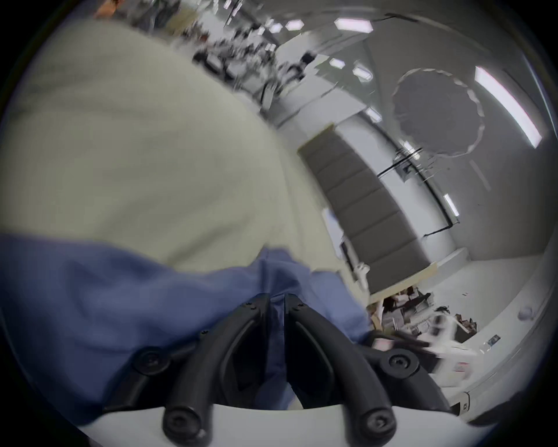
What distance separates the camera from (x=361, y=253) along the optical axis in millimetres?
750

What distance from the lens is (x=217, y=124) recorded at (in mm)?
280

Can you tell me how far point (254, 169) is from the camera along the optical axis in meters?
0.309

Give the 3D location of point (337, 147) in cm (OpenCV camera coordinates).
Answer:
(38.2, -50.3, 97.3)

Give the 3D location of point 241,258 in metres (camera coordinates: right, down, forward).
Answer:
(-0.038, 0.034, 0.158)

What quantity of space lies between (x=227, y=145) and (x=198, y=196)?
166 millimetres

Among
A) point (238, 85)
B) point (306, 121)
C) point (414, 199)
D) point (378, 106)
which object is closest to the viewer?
point (306, 121)

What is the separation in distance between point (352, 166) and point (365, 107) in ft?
7.159

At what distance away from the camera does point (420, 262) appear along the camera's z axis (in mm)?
578

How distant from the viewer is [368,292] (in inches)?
26.57

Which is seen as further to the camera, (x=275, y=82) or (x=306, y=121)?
(x=306, y=121)

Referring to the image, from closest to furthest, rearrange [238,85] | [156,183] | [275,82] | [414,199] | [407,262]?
[156,183] < [407,262] < [275,82] < [238,85] < [414,199]

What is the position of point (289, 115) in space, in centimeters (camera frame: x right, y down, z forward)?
(22.3, -226.8, 298.3)

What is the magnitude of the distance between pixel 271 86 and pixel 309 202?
2.359 metres

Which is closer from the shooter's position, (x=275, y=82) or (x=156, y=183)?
(x=156, y=183)

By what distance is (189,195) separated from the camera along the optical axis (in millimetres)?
142

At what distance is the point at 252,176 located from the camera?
285 mm

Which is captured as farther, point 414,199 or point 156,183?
point 414,199

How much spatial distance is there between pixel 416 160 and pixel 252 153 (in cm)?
748.0

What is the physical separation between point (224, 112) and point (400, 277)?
93.6 cm

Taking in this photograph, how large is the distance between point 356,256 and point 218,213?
754mm

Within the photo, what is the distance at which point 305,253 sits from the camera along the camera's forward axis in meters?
0.300

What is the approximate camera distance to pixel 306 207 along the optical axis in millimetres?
480
